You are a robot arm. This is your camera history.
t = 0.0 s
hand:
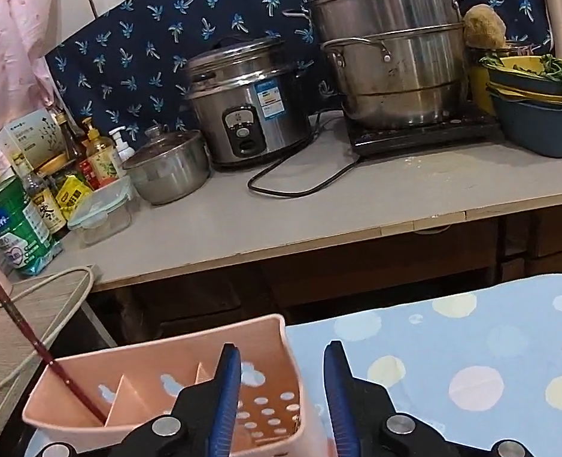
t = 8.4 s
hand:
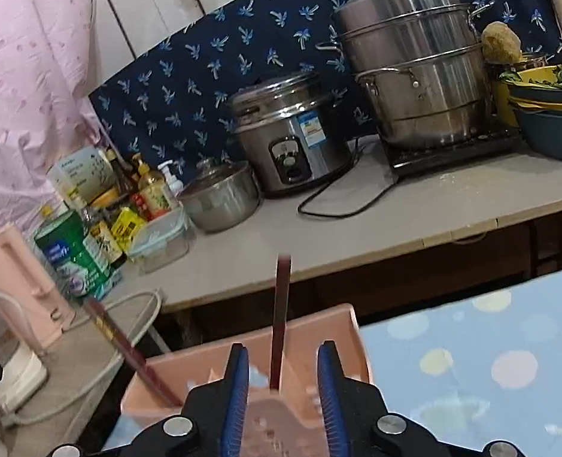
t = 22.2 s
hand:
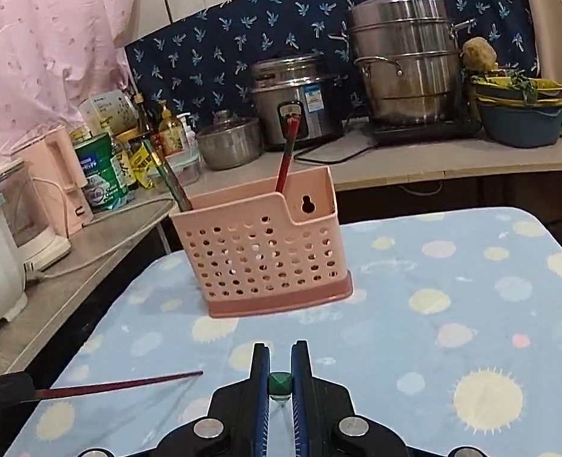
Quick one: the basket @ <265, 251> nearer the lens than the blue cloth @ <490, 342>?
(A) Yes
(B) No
(B)
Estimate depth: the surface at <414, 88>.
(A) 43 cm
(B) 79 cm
(B)
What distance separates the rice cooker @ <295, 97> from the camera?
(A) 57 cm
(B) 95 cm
(B)
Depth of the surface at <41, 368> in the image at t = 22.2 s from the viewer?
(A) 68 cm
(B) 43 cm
(B)
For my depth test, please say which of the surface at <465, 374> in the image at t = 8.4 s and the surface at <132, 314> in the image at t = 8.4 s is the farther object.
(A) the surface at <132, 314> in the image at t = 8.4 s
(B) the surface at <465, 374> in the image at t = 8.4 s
(A)
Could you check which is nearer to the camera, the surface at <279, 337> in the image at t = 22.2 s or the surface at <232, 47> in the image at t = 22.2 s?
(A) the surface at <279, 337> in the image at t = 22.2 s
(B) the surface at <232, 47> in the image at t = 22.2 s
(A)
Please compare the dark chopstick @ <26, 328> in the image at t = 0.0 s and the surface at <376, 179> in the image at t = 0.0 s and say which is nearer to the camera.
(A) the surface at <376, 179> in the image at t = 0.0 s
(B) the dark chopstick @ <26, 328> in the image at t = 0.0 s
(B)
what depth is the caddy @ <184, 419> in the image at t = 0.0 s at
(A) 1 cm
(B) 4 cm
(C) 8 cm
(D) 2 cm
(C)
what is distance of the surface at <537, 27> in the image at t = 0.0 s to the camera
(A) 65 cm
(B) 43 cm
(A)
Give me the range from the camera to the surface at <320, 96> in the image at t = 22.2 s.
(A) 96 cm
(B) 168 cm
(A)
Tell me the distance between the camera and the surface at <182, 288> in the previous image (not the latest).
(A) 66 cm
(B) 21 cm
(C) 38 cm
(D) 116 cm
(A)
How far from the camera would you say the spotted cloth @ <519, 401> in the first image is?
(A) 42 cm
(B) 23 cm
(B)
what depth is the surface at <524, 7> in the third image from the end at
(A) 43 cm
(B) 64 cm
(B)
